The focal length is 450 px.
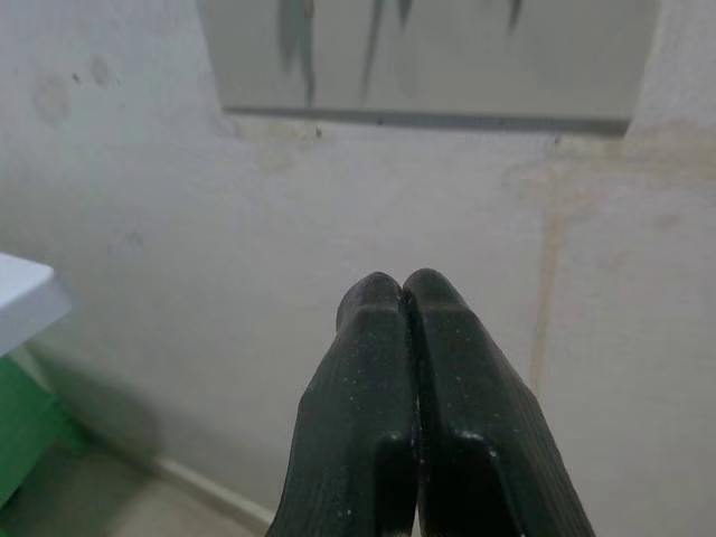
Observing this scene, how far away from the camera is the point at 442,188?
13.10 inches

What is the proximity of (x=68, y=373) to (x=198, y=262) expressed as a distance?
63.2 cm

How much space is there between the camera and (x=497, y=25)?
0.26 meters

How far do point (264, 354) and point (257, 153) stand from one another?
271 millimetres

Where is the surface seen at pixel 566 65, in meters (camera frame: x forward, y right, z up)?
(0.252, 0.116, 0.110)

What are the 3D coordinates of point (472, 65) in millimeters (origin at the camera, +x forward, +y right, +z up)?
(274, 69, 119)

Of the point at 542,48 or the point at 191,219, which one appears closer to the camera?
the point at 542,48

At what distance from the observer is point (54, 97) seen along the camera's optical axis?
0.49 metres

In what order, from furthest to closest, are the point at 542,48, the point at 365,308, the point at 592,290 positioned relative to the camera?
1. the point at 592,290
2. the point at 542,48
3. the point at 365,308

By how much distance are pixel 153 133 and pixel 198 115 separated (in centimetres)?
7.2

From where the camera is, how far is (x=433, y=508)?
6.2 cm

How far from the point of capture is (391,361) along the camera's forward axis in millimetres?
66

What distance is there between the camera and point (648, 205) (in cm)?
27.3

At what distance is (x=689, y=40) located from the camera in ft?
0.74

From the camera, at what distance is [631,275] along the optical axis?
11.87 inches

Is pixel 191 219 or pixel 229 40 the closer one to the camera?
pixel 229 40

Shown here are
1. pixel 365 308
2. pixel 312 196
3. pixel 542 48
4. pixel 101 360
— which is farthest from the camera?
pixel 101 360

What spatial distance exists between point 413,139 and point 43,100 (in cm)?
44.2

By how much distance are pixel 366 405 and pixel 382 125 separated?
0.959 feet

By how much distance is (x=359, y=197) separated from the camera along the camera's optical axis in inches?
14.69

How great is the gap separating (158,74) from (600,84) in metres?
0.35

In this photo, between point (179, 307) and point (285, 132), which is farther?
point (179, 307)

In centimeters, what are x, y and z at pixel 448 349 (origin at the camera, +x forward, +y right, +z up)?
(6.8, 1.4, -1.3)
